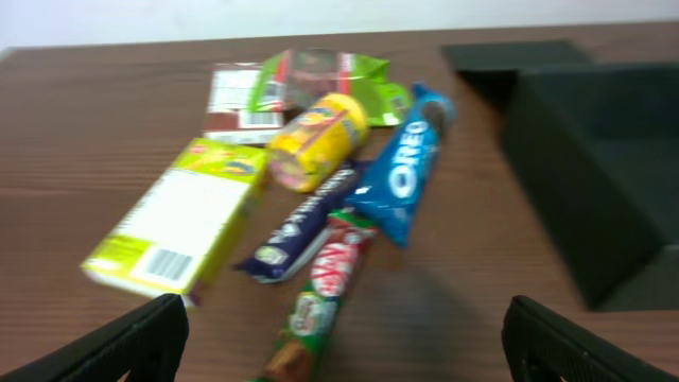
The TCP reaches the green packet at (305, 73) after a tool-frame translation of 4.3 centimetres to the left, 2.0 centimetres up and 34.5 centimetres forward.
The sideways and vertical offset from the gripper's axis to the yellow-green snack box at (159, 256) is 12.6 centimetres to the left and 7.2 centimetres down.
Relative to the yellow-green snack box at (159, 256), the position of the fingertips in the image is lower.
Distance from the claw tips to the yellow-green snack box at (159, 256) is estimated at 19.0 centimetres.
